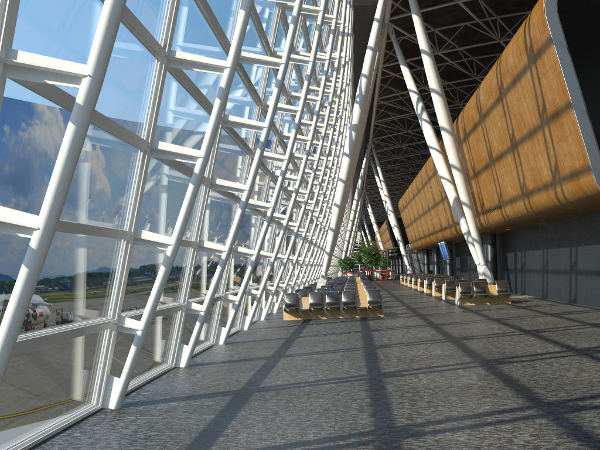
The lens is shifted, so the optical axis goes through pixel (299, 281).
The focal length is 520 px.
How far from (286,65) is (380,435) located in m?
6.53

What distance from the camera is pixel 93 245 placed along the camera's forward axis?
18.6ft

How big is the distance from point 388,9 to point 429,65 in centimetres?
622

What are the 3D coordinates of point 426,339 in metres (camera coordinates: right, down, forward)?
(2.75, 1.27, 11.18)

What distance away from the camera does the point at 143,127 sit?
20.6ft

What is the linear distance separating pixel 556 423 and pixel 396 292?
85.7 feet

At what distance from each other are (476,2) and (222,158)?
29159 mm

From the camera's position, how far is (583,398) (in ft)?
19.6

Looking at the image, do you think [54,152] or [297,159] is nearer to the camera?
[54,152]

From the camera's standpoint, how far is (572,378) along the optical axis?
6984mm

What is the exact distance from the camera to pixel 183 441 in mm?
5106

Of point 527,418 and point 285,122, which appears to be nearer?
point 527,418

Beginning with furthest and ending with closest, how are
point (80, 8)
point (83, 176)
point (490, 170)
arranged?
point (490, 170), point (83, 176), point (80, 8)

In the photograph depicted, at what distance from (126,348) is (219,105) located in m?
3.50

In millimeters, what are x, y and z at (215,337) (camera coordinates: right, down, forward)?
(-1946, 1303, 11873)

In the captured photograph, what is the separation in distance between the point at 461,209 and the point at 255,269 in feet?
45.4

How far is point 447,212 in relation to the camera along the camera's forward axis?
3002 cm

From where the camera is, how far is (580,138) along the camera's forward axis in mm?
12399

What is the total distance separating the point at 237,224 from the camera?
355 inches

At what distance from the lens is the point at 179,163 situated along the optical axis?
24.4 ft

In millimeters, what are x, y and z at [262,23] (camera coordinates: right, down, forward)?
(-761, -5267, 10572)

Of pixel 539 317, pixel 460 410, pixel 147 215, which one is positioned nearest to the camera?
pixel 460 410

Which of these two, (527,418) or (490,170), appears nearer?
(527,418)
